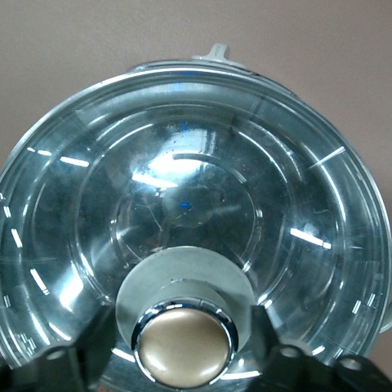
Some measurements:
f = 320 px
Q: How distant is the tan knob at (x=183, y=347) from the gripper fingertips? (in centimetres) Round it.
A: approximately 3 cm
